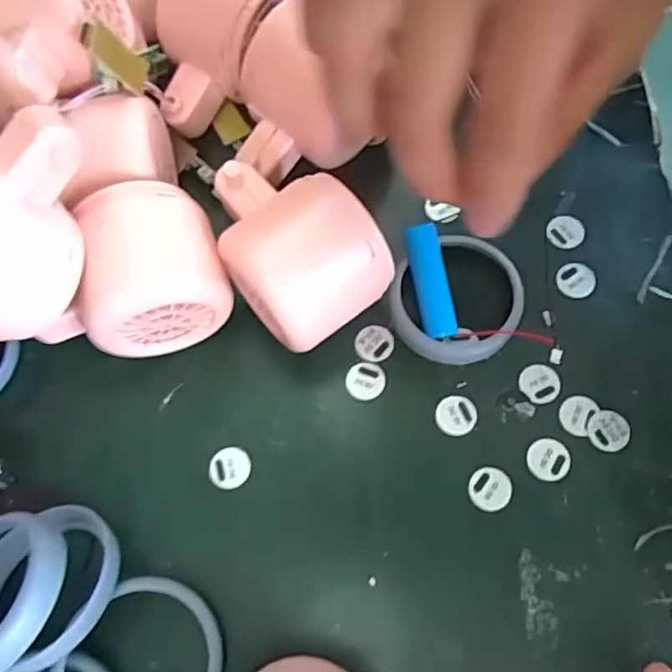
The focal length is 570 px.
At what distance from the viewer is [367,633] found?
0.21 metres

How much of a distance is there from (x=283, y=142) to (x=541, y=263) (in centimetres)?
13.0

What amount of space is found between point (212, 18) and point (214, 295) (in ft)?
0.46

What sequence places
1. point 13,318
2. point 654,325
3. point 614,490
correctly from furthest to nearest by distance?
point 654,325, point 614,490, point 13,318

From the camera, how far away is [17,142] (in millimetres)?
187

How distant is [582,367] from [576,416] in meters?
0.02

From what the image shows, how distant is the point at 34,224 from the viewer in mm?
195

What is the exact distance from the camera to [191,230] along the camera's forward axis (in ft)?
0.74

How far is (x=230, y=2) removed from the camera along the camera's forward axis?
0.887 feet

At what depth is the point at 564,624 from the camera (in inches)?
8.45

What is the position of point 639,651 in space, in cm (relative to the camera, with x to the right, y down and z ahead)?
(11.2, 11.7, 21.1)

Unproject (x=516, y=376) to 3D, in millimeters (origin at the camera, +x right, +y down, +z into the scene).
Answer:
(78, 17, 248)

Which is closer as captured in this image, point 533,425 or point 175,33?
point 533,425

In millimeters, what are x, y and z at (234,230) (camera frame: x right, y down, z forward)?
(-40, -42, 229)

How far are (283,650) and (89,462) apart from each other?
4.49 inches

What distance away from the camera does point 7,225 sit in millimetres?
190

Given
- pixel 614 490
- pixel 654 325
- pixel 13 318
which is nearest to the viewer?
pixel 13 318

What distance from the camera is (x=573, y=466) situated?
233 mm

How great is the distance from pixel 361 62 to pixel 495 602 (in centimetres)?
19.3

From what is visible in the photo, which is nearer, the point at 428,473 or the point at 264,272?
the point at 264,272

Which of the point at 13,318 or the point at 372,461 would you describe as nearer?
the point at 13,318

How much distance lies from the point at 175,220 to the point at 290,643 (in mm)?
166

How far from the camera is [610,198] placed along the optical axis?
10.72 inches
